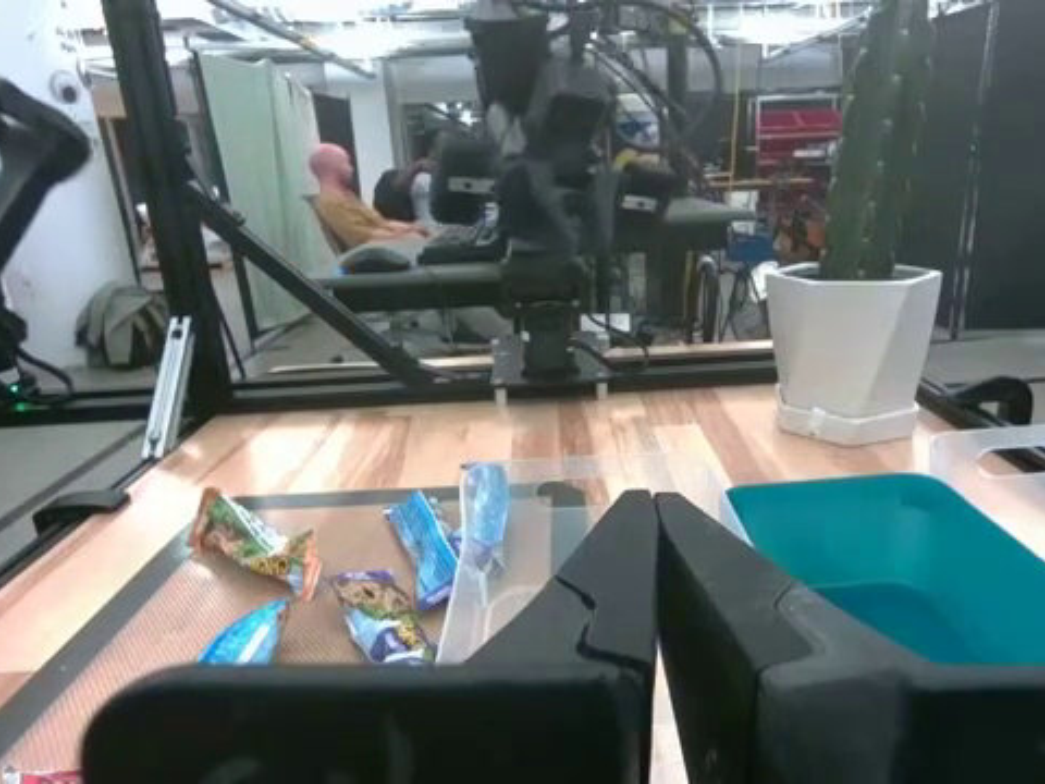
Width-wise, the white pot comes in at 12.8 cm.
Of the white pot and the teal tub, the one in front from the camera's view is the teal tub.
